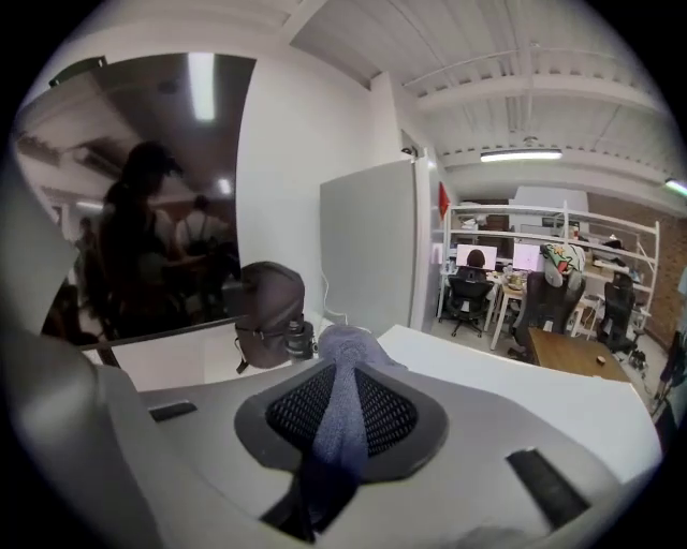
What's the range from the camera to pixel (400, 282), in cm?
About 63.0 centimeters from the camera.

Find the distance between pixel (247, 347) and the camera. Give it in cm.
About 48.9 centimeters from the camera.

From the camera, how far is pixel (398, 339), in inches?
I'd say 9.9 inches.

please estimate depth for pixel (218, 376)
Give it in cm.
42.3 centimeters from the camera.

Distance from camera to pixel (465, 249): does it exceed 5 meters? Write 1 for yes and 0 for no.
0

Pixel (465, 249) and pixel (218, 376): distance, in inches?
approx 127.7 inches

